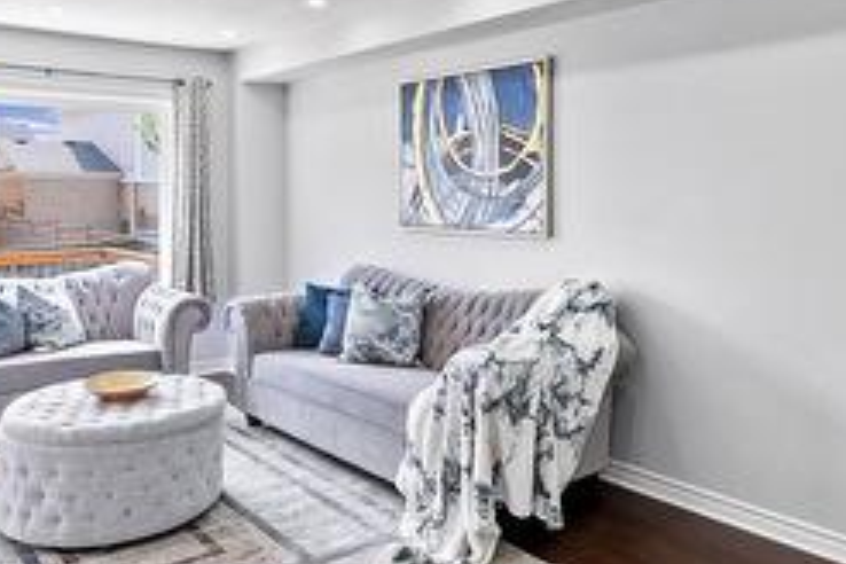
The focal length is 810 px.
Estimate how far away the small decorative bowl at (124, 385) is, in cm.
343.0
